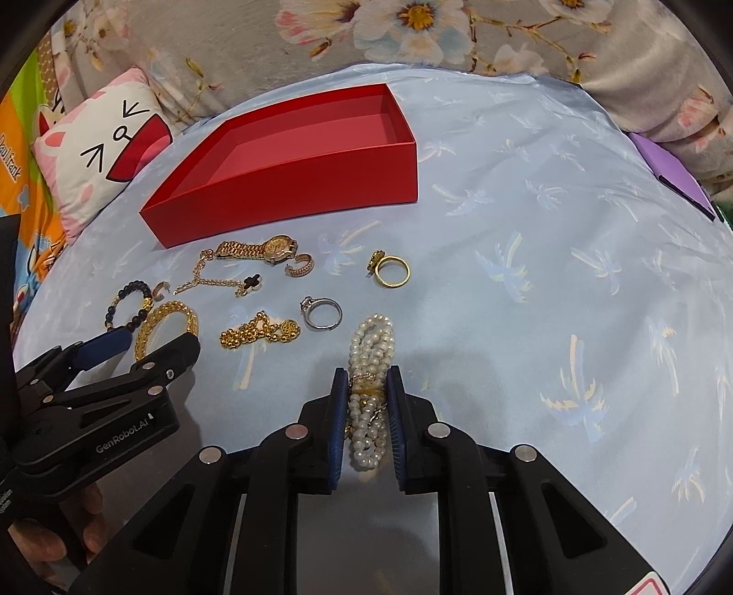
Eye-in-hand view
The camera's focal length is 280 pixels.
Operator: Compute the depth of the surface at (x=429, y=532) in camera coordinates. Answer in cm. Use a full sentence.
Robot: The distance from the camera to the surface at (x=429, y=532) is 9 centimeters.
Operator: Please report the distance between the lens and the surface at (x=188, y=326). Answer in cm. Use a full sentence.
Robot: The depth at the surface at (x=188, y=326) is 16 centimeters.
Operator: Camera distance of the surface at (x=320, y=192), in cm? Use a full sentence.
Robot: The surface at (x=320, y=192) has a depth from the camera of 19 centimeters.
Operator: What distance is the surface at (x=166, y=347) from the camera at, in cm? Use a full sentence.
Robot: The estimated depth of the surface at (x=166, y=347) from the camera is 12 centimeters.
